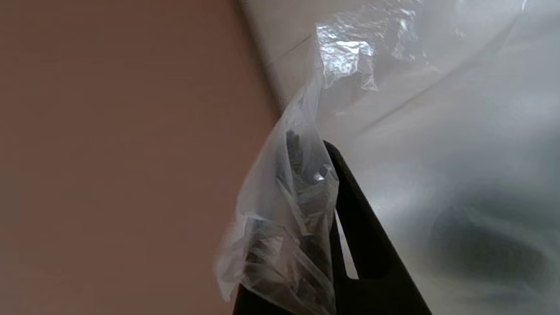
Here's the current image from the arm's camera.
What distance is point (124, 190) from the camera at?
a. 34.5 centimeters b. 56.0 centimeters c. 90.8 centimeters d. 21.3 centimeters
Answer:
c.
Going by depth from the camera, is point (114, 158) the nearer one relative to point (250, 35)?
a. Yes b. No
Answer:
a.
please estimate depth for point (196, 164)
a. 102.2 centimeters b. 50.5 centimeters
Answer:
a.
